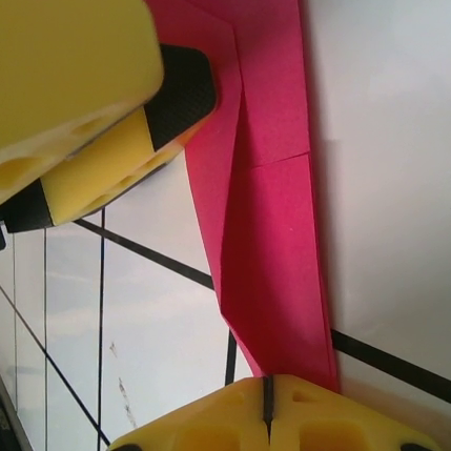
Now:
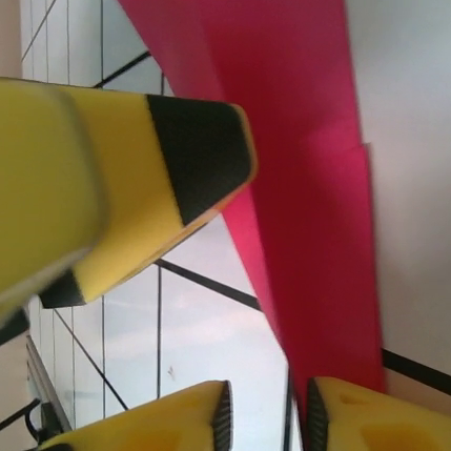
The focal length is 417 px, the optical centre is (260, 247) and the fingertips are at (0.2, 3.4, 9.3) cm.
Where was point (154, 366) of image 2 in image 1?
[96, 343]
